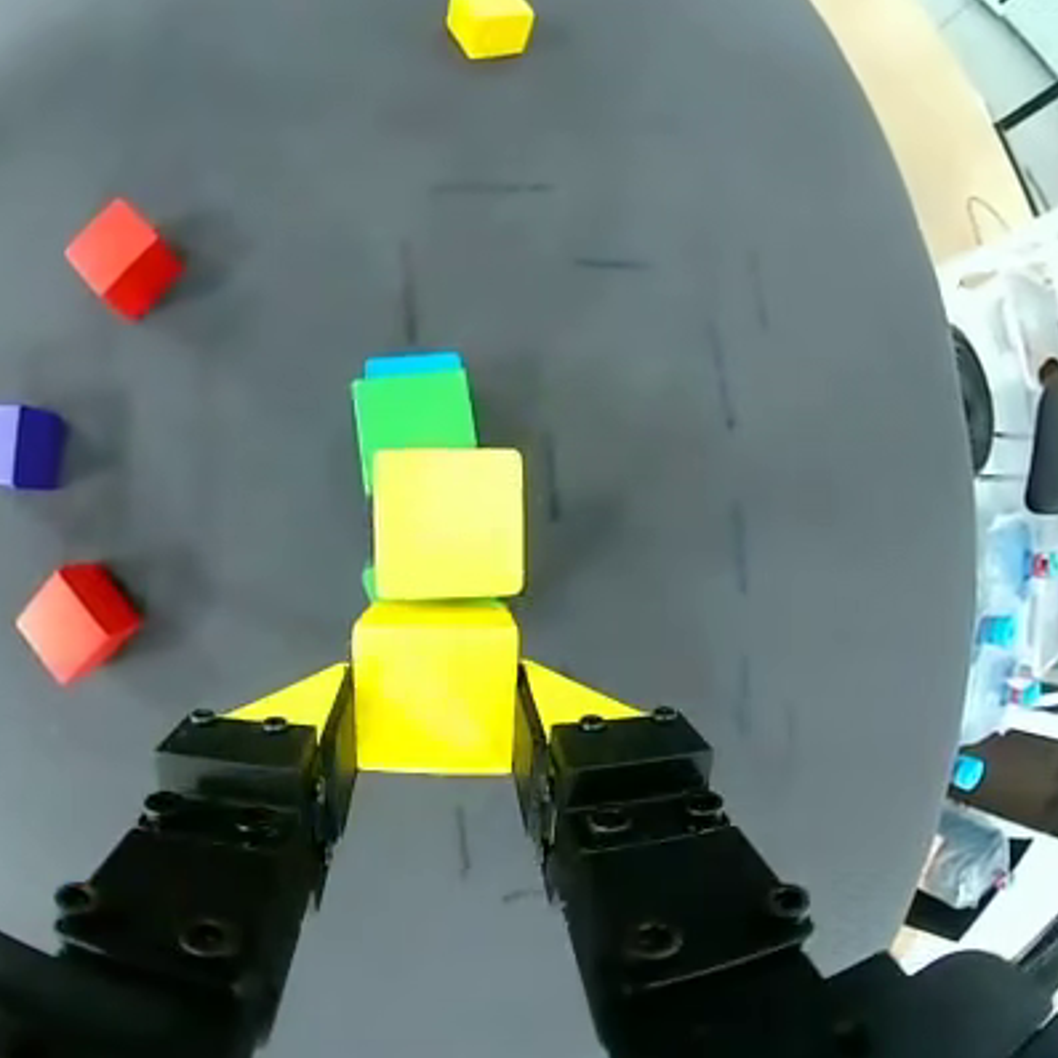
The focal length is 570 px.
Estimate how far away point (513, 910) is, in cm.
19.0
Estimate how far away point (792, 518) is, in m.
0.221
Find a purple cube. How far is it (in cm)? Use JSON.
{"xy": [14, 443], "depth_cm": 15.3}
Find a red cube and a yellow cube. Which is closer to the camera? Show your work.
Red cube: pixel (121, 257), depth ≈ 16.4 cm
Yellow cube: pixel (446, 505), depth ≈ 11.2 cm
Comparison: 11.2 < 16.4
Closer: yellow cube
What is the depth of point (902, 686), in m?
0.226
